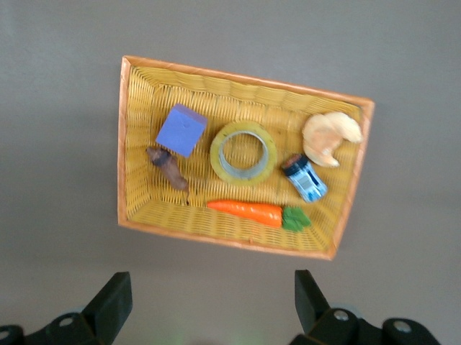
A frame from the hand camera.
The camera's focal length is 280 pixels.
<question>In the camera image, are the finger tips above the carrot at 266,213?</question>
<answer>no</answer>
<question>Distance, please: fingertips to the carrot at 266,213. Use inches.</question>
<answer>14</answer>
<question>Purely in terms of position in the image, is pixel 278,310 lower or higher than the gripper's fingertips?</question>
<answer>lower</answer>
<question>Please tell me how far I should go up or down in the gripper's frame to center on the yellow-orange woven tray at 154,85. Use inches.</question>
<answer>up by 7</answer>
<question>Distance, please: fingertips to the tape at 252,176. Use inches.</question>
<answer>13</answer>
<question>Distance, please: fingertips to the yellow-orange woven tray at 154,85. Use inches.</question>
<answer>15</answer>
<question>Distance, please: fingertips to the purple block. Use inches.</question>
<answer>12</answer>
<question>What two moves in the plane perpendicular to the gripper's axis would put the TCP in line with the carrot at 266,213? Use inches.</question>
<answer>right by 3 / down by 2</answer>
